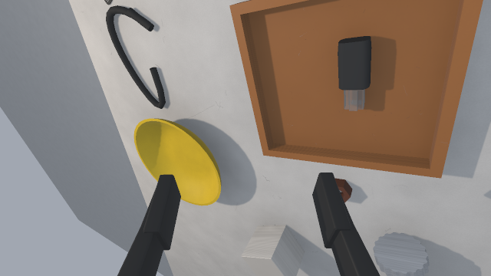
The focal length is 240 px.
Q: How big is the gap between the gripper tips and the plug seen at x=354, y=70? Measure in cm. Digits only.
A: 9.4
